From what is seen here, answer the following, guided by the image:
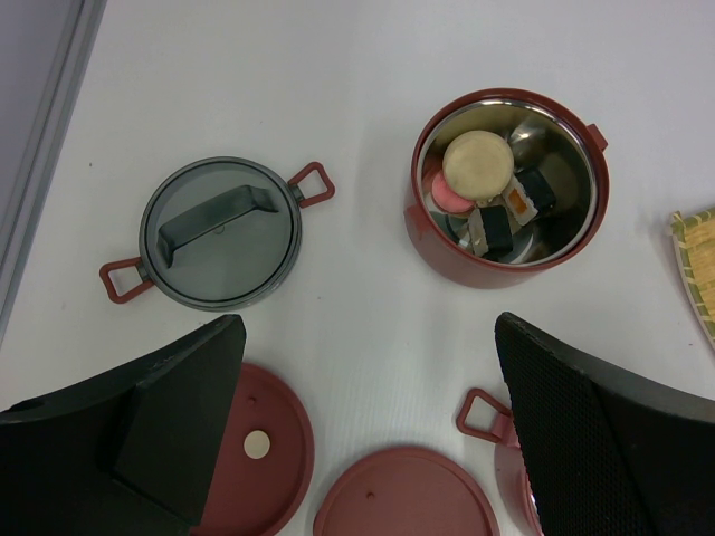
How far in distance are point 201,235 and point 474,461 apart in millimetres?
290

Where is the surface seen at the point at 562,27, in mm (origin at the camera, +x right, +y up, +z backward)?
(211, 256, -458)

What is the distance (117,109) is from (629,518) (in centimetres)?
50.1

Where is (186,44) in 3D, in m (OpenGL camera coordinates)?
(-0.184, 0.233, -0.449)

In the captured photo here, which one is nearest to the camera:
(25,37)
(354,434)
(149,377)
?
(149,377)

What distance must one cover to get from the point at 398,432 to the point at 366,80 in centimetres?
33.6

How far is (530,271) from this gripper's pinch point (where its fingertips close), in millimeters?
188

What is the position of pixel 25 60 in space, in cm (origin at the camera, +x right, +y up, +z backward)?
(-35.0, 21.5, -44.7)

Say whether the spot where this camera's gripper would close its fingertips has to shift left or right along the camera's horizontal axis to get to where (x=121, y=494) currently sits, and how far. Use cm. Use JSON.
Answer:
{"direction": "left", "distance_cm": 4.5}

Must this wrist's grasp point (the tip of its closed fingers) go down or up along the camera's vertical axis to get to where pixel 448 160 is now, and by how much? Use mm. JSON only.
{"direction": "up", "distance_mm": 112}

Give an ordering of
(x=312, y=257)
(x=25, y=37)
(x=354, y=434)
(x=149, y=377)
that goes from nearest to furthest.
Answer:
(x=149, y=377), (x=354, y=434), (x=312, y=257), (x=25, y=37)

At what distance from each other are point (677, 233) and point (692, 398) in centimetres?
37.5

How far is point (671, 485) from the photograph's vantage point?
6.2 centimetres

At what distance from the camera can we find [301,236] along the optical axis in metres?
0.393

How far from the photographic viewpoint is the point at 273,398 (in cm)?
35.9

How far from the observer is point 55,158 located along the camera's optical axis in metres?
0.421

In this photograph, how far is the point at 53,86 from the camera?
0.457 meters

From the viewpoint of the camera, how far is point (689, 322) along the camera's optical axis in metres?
0.385

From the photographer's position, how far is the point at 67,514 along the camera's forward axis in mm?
68

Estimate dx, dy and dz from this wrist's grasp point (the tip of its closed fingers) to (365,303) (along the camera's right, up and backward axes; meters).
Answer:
(0.001, -0.011, -0.237)

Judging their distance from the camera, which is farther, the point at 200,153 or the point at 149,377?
the point at 200,153

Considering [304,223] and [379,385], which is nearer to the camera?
[379,385]

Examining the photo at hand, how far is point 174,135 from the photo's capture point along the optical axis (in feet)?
1.389

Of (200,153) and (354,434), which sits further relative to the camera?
(200,153)

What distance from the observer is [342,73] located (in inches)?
17.37

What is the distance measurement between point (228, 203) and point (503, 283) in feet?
0.765

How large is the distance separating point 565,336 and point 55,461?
390 mm
